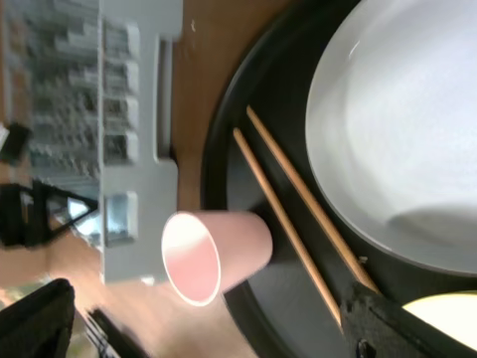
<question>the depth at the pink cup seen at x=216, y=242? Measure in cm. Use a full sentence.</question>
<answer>The pink cup seen at x=216, y=242 appears at a camera distance of 25.4 centimeters.</answer>
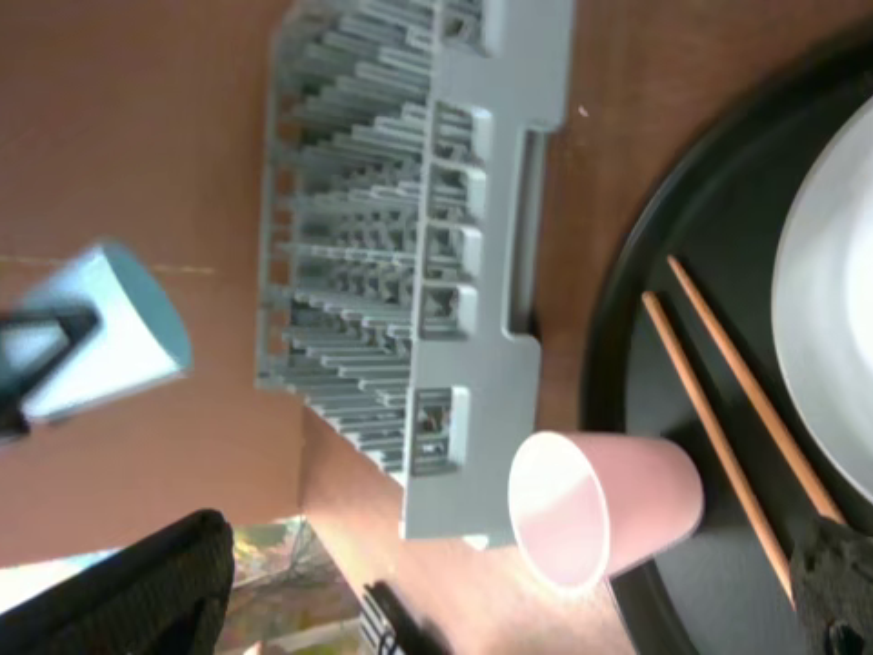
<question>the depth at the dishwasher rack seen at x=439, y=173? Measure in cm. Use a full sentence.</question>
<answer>The dishwasher rack seen at x=439, y=173 appears at a camera distance of 39.3 centimeters.</answer>
